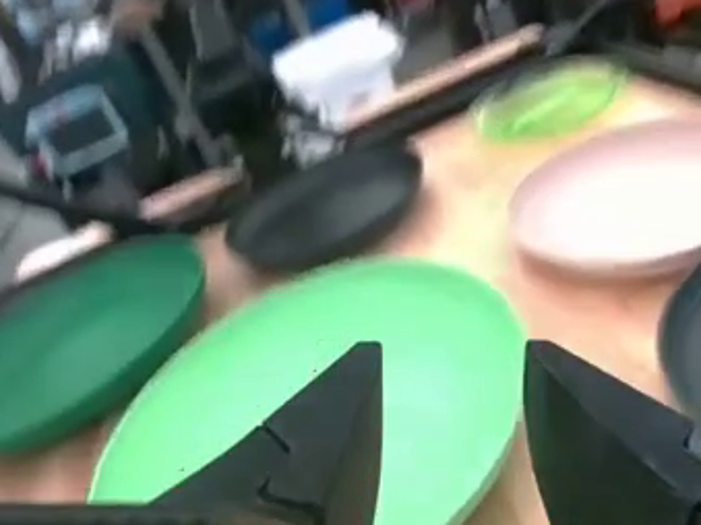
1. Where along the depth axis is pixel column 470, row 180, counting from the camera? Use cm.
58.3 centimeters.
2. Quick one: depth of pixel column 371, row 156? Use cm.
About 66.5 centimeters.
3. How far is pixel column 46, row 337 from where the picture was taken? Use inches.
Maybe 25.2 inches.
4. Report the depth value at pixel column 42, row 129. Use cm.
The camera is 266.4 centimeters from pixel column 42, row 129.
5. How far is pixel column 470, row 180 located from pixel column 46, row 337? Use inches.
Around 16.4 inches.
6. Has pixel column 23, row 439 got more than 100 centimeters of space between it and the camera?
no
